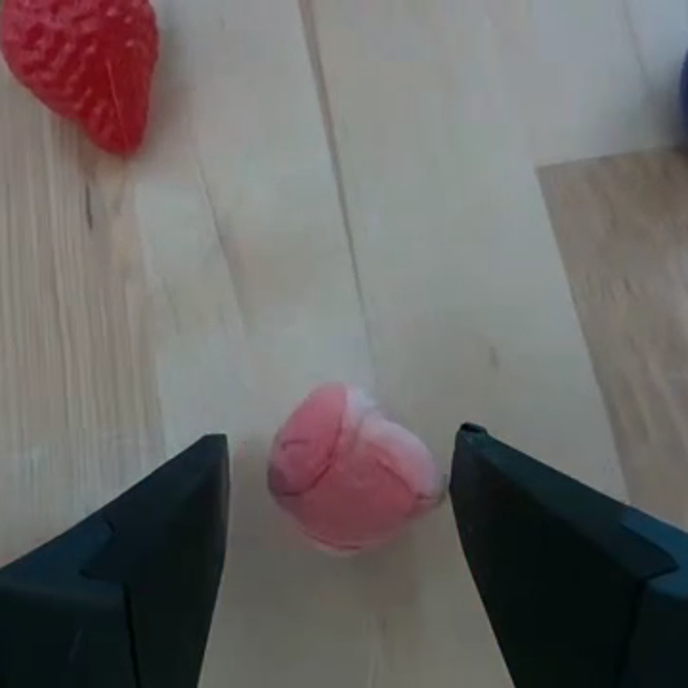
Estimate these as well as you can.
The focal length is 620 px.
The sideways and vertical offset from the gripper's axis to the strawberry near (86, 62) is 4.7 centimeters left and 6.7 centimeters up.
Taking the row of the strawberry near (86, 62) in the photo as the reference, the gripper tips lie below it.
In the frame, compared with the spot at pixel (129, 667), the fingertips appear higher.
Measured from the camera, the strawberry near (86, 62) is 11.8 centimeters away.
